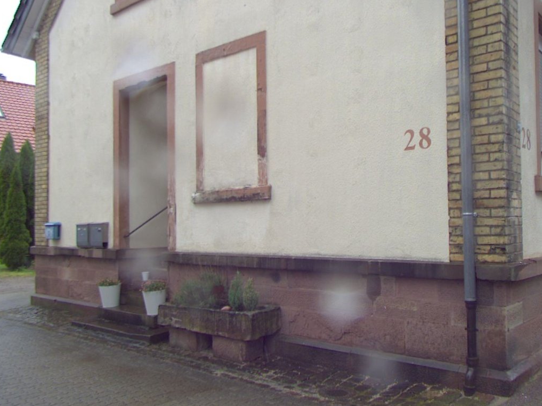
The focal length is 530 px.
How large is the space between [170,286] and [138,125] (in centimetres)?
301

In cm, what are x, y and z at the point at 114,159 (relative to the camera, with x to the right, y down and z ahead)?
(-262, -70, 889)

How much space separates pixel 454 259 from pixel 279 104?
2800 millimetres

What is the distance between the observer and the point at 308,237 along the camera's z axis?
20.2 ft

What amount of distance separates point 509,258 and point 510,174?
72 cm

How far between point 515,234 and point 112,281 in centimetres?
606

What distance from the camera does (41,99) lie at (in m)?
10.6

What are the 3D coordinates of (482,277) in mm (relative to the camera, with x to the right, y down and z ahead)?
(1915, 650, 4765)

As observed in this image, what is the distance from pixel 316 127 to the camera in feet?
20.1

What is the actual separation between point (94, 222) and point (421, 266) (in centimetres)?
600

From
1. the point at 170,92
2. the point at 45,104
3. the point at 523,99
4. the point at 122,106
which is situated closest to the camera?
the point at 523,99

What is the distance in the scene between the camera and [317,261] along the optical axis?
5944 millimetres

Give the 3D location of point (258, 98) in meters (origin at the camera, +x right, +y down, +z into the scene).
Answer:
(-0.15, -1.28, 6.74)

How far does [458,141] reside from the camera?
16.3ft

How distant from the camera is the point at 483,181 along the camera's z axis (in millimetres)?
4781

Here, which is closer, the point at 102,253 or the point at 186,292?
the point at 186,292

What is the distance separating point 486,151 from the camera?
15.7 feet

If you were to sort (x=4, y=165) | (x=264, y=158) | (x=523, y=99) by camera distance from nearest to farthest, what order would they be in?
(x=523, y=99) → (x=264, y=158) → (x=4, y=165)

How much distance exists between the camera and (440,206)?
509cm

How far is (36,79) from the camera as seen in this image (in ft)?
35.4

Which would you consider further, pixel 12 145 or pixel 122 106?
pixel 12 145

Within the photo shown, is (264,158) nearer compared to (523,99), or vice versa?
(523,99)

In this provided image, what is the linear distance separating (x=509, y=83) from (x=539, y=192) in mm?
1348
